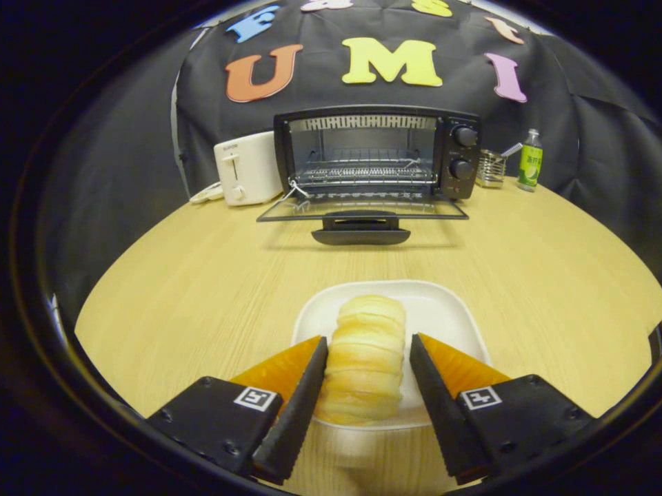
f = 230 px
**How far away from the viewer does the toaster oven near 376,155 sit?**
50.2 cm

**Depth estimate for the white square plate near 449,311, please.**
16.0 cm

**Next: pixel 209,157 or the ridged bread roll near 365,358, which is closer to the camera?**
the ridged bread roll near 365,358

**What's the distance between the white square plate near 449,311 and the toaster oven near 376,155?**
46.9 cm

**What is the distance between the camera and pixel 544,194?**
39.4 cm

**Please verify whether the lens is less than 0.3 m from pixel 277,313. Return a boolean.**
true

